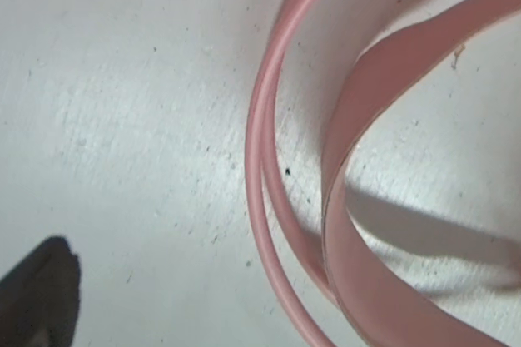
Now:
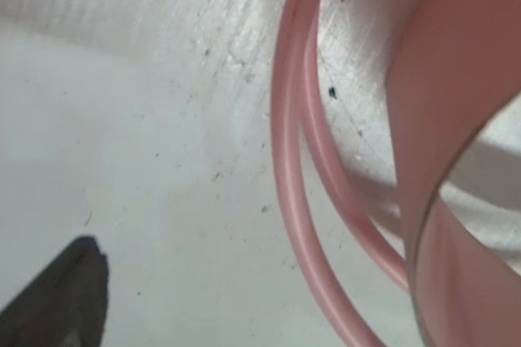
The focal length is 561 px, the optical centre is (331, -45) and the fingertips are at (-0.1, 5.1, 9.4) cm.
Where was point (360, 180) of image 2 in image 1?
[310, 234]
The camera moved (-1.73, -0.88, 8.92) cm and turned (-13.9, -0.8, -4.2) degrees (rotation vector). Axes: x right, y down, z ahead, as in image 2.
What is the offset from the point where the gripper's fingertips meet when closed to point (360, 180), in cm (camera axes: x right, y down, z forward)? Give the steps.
In image 1: (310, 234)
Lens distortion: small, but non-square pixels can throw off triangulation
Depth ≈ 14.9 cm
Right of the camera ≈ 0.8 cm
Down from the camera ≈ 5.6 cm
From the fingertips = (right, down, depth) - fingertips = (0.8, 5.6, 14.9) - (-0.1, 5.1, 9.4) = (0.9, 0.5, 5.5) cm
Between the fingers? no
